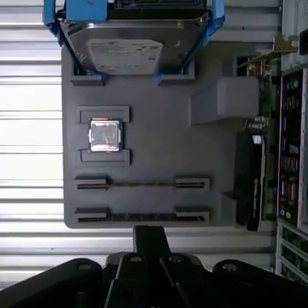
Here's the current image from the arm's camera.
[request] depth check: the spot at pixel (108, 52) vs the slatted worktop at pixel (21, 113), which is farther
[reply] My answer is the slatted worktop at pixel (21, 113).
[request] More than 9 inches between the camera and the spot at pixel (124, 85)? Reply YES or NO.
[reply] YES
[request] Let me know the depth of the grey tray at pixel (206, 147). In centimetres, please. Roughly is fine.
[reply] 36 centimetres, roughly.
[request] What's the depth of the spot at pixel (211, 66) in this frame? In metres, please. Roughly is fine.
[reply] Estimated at 0.36 metres.
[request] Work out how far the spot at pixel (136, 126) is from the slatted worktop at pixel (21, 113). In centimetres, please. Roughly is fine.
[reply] Looks like 13 centimetres.
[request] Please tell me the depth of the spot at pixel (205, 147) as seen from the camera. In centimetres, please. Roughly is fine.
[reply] 36 centimetres.
